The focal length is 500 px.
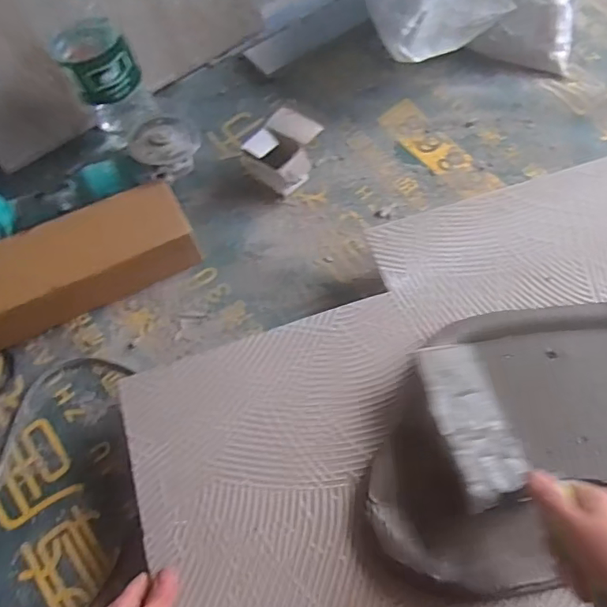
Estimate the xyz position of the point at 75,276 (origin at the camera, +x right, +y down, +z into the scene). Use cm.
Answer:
(-30.2, -3.4, 73.7)

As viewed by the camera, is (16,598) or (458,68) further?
(458,68)

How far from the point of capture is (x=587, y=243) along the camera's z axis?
612 millimetres

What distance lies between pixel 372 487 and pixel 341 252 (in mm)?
338

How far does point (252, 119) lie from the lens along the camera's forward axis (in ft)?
2.74

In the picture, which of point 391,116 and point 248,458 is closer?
point 248,458

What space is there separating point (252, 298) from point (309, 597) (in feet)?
1.25

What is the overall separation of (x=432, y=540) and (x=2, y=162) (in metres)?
0.79

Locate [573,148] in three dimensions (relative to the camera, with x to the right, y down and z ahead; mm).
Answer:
(426, -244, 755)

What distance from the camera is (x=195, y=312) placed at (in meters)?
0.71

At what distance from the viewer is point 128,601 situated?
0.49 metres

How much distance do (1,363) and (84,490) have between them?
21.2 cm

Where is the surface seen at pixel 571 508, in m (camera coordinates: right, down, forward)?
(0.220, 0.168, 0.378)

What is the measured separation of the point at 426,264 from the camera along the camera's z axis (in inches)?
24.64

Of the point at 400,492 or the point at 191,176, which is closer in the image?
the point at 400,492

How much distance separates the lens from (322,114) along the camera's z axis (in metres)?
0.83

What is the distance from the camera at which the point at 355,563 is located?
492 millimetres

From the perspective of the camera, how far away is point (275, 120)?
30.05 inches

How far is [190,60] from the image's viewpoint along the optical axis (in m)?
0.90

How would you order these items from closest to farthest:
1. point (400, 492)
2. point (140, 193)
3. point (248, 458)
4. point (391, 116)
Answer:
point (400, 492) → point (248, 458) → point (140, 193) → point (391, 116)

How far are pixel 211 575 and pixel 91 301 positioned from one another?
392 mm

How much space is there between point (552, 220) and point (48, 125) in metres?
0.75

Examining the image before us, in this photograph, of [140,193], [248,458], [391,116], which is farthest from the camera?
[391,116]
